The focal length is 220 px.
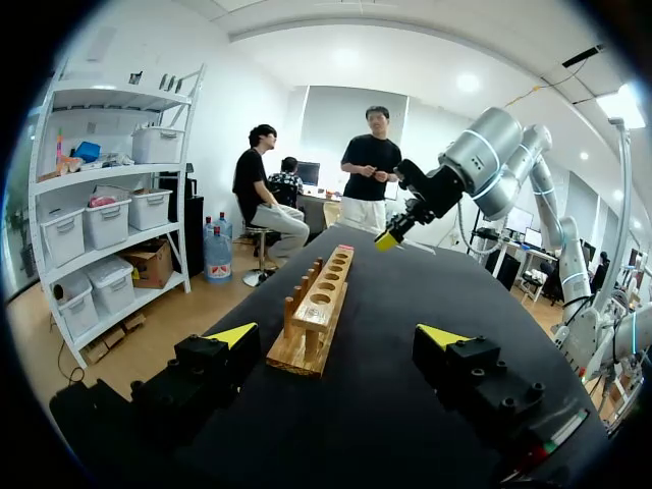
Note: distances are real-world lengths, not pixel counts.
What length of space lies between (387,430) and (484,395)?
177 mm

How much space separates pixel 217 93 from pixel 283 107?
130.8cm

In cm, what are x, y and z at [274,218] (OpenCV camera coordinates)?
(-46.3, -22.8, 155.9)

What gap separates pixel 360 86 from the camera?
90.73 inches

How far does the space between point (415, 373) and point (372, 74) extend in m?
2.87

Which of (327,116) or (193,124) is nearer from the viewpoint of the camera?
(193,124)

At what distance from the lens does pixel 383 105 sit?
2.42m

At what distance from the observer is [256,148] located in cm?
152.3

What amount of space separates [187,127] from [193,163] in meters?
0.74

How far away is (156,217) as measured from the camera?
1023 mm

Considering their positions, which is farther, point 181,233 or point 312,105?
point 312,105

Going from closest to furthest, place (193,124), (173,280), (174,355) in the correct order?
1. (174,355)
2. (173,280)
3. (193,124)

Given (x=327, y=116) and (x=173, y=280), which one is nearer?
(x=173, y=280)

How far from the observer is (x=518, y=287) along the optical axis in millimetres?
2517

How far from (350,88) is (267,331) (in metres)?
3.23

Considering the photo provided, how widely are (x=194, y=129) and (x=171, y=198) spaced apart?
0.77 metres

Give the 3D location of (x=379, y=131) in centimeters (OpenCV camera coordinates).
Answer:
(32.8, -88.4, 143.1)

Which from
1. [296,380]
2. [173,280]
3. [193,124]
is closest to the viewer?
[296,380]

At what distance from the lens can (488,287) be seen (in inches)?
21.89

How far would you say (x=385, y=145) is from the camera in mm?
1483

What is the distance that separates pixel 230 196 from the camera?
2346 mm

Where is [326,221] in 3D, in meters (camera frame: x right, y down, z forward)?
(-0.102, -0.288, 2.257)

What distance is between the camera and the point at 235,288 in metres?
1.66
